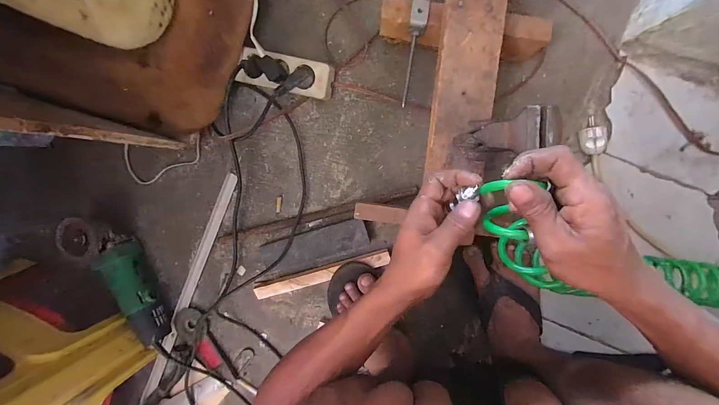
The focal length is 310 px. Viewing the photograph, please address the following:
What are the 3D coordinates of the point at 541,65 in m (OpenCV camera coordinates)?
(0.308, -0.231, 0.518)

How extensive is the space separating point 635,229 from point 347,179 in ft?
1.66

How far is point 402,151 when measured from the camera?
1.807ft

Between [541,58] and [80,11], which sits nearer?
[80,11]

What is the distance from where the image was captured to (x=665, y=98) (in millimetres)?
486

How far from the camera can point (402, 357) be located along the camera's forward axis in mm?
533

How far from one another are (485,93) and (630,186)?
32.3 centimetres

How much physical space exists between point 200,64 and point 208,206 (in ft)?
0.84

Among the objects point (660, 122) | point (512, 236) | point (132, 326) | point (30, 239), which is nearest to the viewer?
point (512, 236)

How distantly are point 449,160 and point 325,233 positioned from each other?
0.820 feet

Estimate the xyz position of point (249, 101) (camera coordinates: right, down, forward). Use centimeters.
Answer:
(-20.1, -18.5, 55.9)

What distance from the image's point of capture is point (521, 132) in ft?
1.17

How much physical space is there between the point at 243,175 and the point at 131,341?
1.236 feet

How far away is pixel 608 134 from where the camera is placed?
505mm

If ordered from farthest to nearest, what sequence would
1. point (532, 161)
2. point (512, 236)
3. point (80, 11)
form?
1. point (80, 11)
2. point (512, 236)
3. point (532, 161)

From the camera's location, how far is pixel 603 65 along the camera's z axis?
0.50 metres

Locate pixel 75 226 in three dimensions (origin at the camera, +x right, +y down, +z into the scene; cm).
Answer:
(-49.5, 4.1, 53.1)

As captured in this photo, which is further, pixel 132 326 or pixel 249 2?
pixel 132 326

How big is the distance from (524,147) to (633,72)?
0.32 meters

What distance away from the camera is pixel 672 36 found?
16.74 inches

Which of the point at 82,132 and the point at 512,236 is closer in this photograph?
the point at 512,236

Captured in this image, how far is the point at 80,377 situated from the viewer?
485 mm

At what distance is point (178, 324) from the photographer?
0.61 metres
